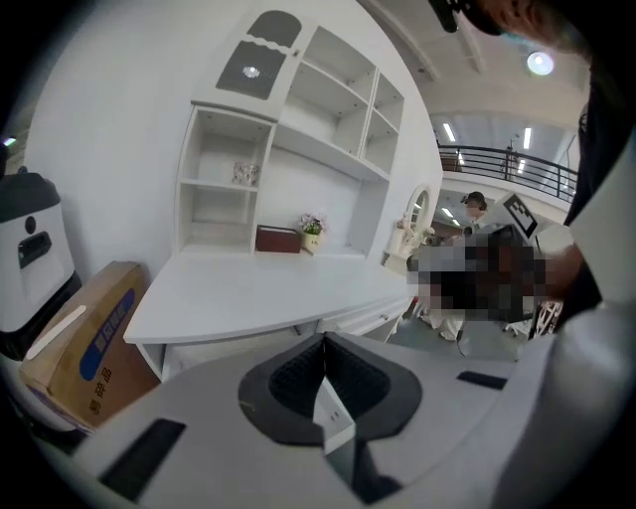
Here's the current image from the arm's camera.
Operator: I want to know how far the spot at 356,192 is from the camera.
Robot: Estimated at 996 mm.
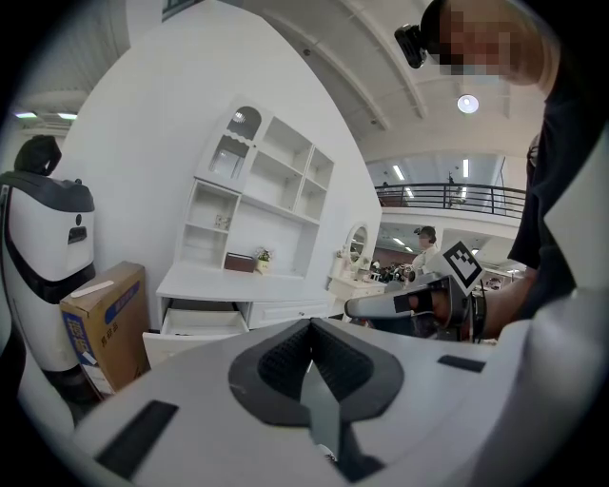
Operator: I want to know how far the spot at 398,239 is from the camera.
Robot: Estimated at 5237 mm.
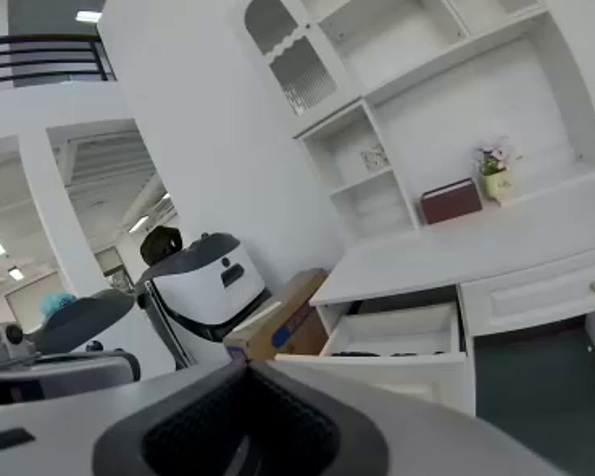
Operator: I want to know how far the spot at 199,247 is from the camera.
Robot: Estimated at 1146 mm.
